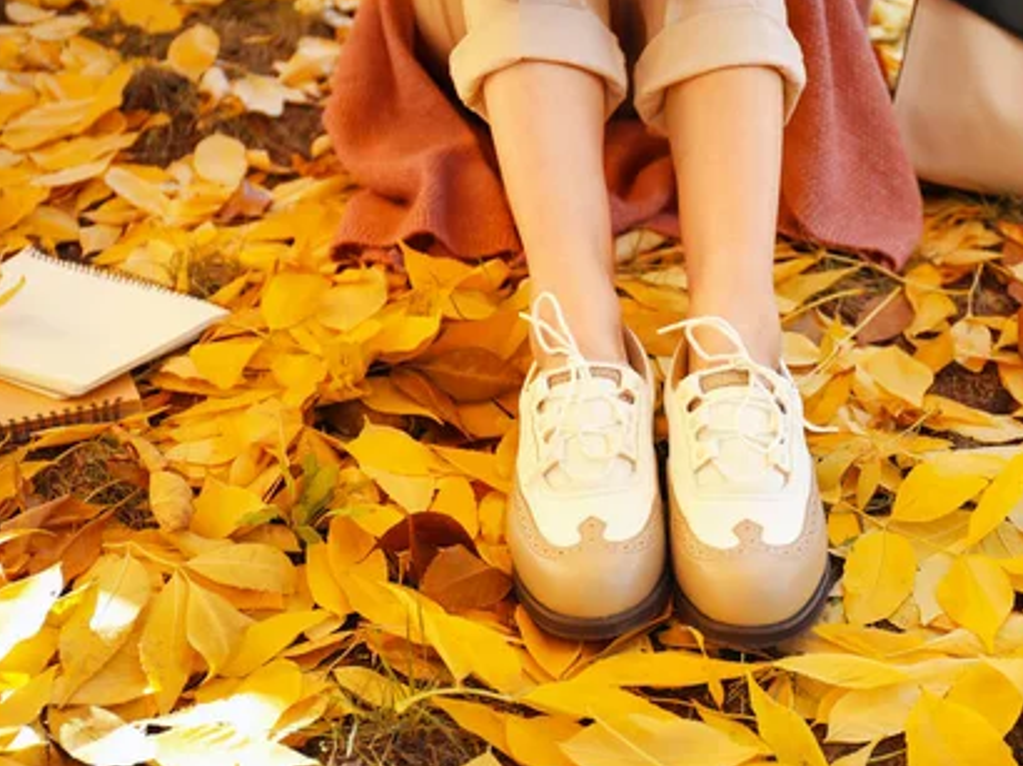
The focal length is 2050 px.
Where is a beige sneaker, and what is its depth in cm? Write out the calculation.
Pixel: (587, 490)
Endpoints: (555, 298), (595, 637)
Span in pixels = √((595 - 555)² + (637 - 298)²) = 341 px
Real span ≈ 21.3 cm
Depth = focal length × real span / span in pixels = 2050 × 21.3 / 341 = 128.0 cm
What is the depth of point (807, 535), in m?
1.28
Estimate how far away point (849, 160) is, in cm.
164.1
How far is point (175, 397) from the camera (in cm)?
147.6
